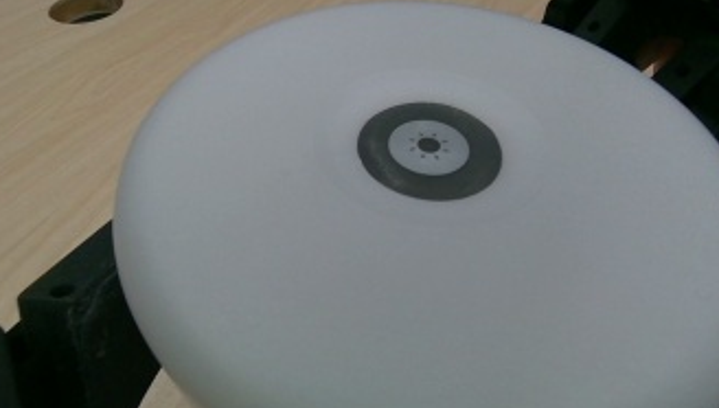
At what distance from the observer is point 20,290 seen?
185 millimetres

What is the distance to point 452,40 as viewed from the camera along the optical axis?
2.96 inches

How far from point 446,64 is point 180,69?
0.827 feet

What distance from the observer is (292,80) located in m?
0.07

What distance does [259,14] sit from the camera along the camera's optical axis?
330mm

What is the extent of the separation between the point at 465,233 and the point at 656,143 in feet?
0.10

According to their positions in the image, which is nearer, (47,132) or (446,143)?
(446,143)

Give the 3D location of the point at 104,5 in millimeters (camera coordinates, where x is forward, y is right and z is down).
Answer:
(348, -190, -147)

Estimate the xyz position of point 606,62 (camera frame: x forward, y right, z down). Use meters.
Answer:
(0.071, 0.037, -0.021)

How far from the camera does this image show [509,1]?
0.35 meters

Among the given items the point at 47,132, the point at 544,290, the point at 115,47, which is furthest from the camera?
the point at 115,47

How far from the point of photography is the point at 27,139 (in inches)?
9.53

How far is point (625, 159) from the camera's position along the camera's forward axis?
59mm

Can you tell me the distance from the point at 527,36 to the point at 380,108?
1.14 inches

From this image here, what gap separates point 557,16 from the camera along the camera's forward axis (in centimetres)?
14.7

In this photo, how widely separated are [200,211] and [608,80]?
0.06 m

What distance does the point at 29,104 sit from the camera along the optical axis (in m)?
0.26

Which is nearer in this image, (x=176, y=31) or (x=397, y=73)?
(x=397, y=73)

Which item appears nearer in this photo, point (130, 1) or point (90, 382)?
point (90, 382)

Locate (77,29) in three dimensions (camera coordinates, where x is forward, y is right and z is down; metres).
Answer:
(0.316, -0.190, -0.117)

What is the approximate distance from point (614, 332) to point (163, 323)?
0.04 metres

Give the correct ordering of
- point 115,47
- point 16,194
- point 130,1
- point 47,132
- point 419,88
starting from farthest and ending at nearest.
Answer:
point 130,1 > point 115,47 > point 47,132 > point 16,194 > point 419,88

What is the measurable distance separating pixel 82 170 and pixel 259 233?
0.714 feet
